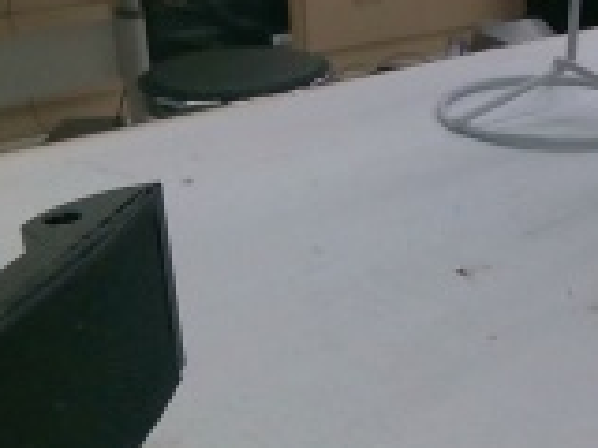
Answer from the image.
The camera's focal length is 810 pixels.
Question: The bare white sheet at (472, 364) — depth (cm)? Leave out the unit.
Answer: 23.5

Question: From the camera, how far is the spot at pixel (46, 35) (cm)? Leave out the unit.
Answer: 198.3

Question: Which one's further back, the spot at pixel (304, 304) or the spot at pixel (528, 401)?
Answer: spot at pixel (304, 304)

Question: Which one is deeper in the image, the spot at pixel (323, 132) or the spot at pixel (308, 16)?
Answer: spot at pixel (308, 16)

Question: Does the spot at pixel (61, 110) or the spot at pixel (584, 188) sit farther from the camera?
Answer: spot at pixel (61, 110)

